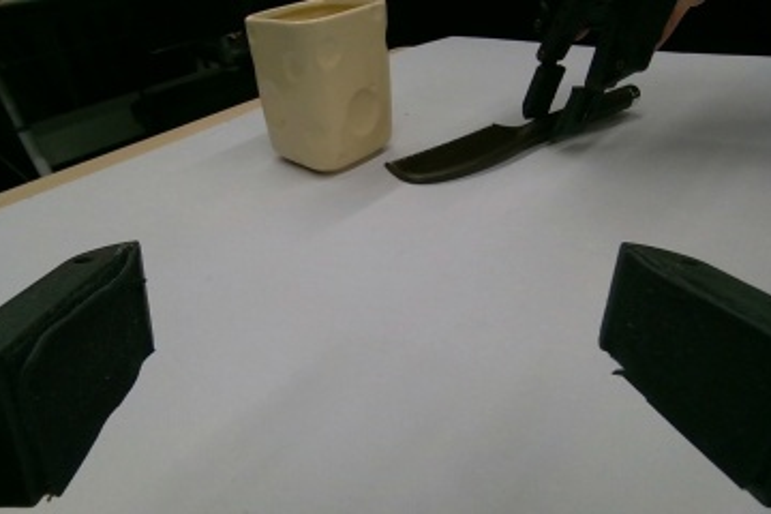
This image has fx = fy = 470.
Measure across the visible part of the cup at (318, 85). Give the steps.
Actual size ≈ 9.7 cm
Endpoints: (260, 89), (388, 81)
Size in the image = √((388 - 260)² + (89 - 81)²) = 128 px
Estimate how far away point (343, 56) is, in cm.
31.3
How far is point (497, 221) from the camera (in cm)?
28.8
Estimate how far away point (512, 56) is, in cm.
58.1
